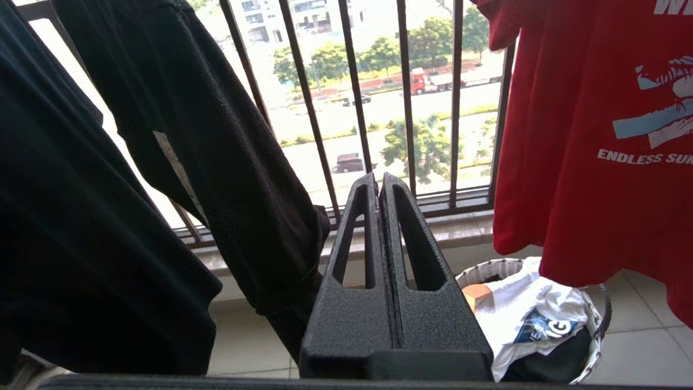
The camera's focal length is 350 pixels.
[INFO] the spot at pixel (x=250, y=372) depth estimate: 1.087 m
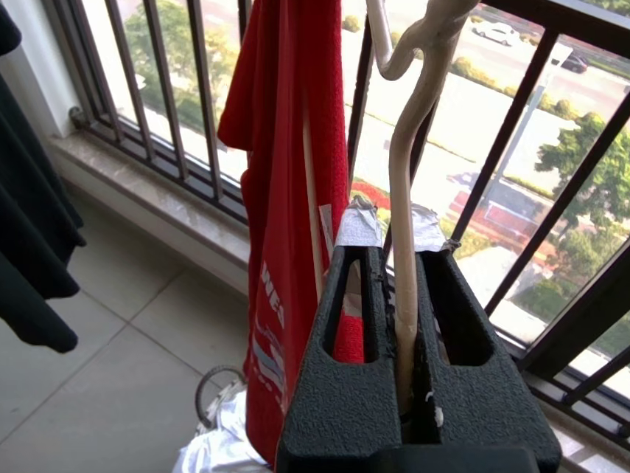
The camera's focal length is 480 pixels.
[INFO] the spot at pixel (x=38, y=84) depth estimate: 1.228 m
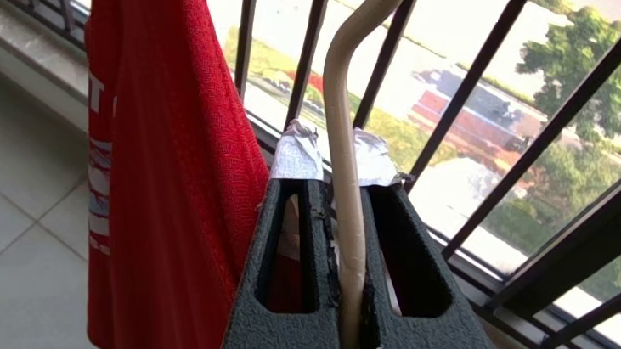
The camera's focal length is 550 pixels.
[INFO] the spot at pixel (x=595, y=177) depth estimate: 0.742 m
